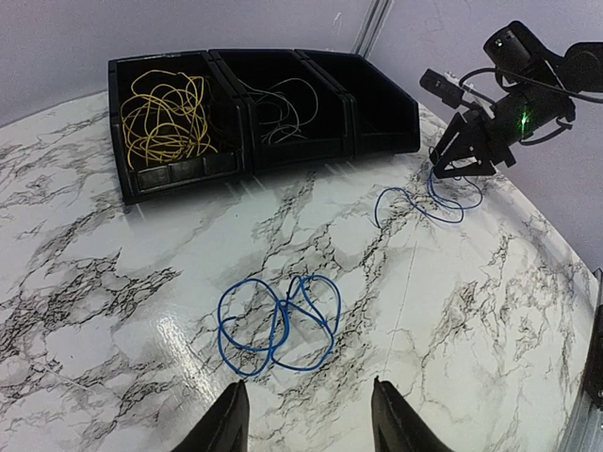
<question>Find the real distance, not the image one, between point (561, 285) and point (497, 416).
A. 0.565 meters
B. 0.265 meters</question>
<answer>B.</answer>
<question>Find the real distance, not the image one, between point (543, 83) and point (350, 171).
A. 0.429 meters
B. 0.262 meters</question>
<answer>B.</answer>
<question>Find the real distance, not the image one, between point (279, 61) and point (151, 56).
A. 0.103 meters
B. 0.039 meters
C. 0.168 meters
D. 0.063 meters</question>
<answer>C.</answer>
